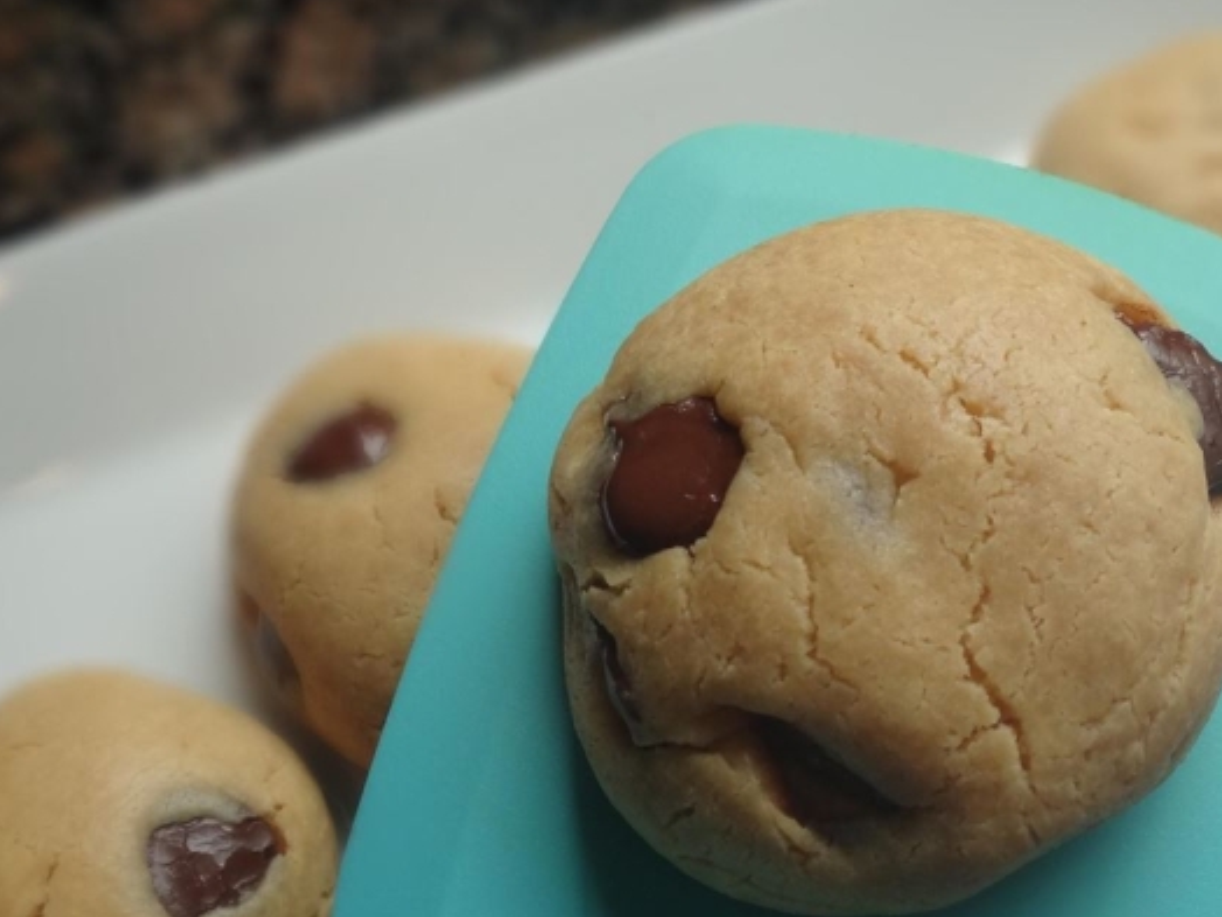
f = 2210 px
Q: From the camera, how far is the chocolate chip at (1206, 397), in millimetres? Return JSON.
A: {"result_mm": 142}
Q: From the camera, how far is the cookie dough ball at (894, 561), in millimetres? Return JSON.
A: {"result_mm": 134}
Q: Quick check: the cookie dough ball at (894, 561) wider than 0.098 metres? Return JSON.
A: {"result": false}
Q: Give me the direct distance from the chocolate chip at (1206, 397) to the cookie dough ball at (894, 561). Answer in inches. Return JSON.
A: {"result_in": 1.0}
